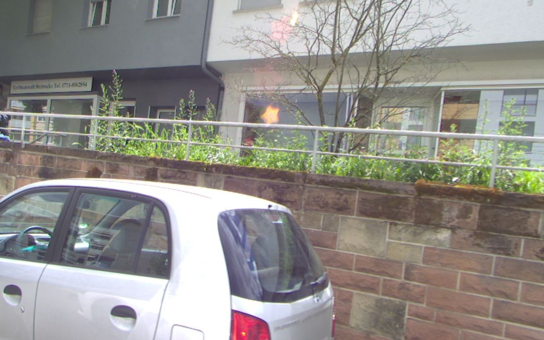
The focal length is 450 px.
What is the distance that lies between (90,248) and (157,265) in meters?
0.64

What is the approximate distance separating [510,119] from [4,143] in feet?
20.8

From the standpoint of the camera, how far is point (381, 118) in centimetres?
500

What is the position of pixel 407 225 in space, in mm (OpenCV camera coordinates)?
(1134, 465, 3876)

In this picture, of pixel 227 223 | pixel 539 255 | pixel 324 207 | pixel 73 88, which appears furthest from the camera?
pixel 73 88

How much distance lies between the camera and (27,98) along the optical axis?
560 inches

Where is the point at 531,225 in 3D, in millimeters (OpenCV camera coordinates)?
(1918, 411, 3522)

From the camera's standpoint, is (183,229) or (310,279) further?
(310,279)

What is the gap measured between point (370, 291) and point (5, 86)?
52.6 ft

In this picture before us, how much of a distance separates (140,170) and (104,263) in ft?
4.84

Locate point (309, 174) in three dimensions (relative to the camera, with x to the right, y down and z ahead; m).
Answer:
(0.34, 0.05, 4.28)

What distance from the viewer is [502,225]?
361cm

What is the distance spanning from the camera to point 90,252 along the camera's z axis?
148 inches

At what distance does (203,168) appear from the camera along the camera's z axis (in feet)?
15.6

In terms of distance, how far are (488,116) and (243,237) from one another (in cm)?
283

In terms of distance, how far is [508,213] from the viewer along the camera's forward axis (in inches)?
141

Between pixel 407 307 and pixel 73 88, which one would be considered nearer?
pixel 407 307

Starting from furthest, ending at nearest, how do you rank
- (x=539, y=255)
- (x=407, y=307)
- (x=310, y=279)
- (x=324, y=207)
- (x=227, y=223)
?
(x=324, y=207)
(x=407, y=307)
(x=539, y=255)
(x=310, y=279)
(x=227, y=223)

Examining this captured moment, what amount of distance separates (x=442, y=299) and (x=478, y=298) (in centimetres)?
26

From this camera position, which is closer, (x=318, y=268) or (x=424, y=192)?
(x=318, y=268)

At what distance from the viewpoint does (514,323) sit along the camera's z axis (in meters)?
3.49

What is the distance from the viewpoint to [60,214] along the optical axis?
2491 mm

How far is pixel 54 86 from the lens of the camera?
13619 millimetres
